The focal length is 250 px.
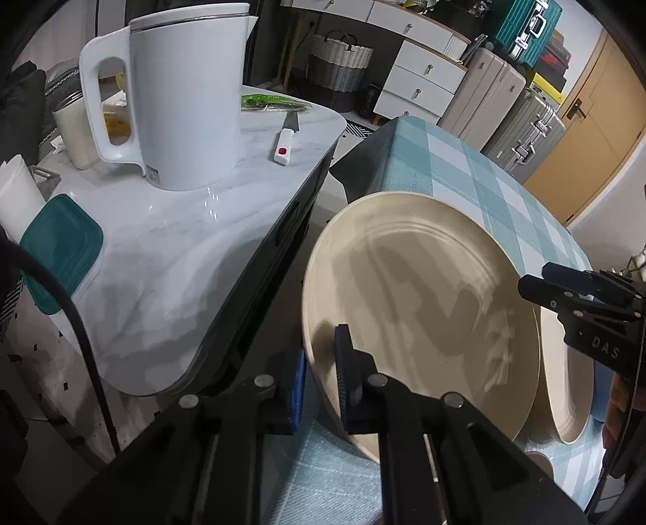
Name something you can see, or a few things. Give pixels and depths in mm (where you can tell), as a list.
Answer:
- paper roll [18,194]
- knife [285,137]: 346 mm
- white kettle [182,93]: 168 mm
- large beige plate [420,307]: 156 mm
- teal-lidded container [60,250]
- marble side table [161,259]: 217 mm

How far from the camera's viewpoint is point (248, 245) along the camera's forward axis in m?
0.250

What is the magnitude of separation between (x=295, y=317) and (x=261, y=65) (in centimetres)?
144.1

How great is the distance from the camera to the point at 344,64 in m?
0.947

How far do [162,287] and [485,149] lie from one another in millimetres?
1546

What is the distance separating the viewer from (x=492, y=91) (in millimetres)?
763

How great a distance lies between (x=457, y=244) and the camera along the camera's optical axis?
0.608ft

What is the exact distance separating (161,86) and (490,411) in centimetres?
38.8

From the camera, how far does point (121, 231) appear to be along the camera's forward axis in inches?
8.55

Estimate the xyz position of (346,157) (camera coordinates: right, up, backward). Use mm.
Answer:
(49, 211, -436)

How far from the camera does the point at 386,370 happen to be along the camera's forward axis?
0.129 meters

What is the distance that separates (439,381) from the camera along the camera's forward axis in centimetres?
13.4

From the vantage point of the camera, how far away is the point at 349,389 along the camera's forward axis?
0.074m

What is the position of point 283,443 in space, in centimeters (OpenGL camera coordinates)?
(-1.9, -8.9, -10.3)

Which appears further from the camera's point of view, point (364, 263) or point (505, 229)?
point (505, 229)

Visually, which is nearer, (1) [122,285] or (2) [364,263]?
(2) [364,263]

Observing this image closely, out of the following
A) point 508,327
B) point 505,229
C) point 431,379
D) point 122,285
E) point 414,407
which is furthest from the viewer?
point 505,229

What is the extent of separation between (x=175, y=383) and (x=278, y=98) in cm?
47.8
